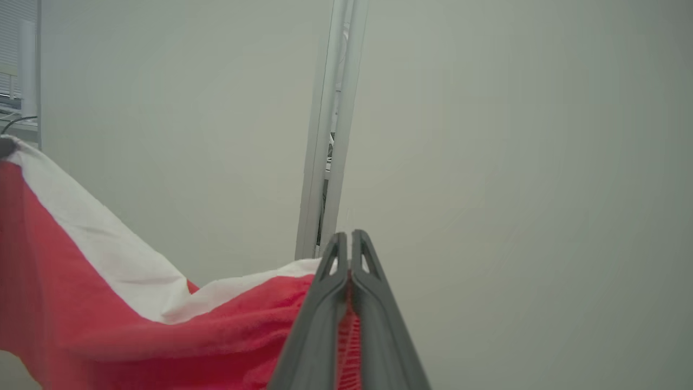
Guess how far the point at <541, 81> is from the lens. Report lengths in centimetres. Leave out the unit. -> 34.9
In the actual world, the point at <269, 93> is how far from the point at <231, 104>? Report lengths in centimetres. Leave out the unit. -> 8.0
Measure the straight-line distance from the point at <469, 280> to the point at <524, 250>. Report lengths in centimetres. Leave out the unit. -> 8.9
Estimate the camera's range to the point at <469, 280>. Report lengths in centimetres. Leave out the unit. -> 41.6
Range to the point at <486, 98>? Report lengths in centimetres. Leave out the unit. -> 37.9
